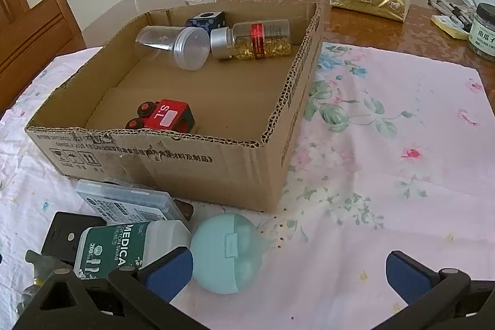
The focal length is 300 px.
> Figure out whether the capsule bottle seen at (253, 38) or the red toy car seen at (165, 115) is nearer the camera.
the red toy car
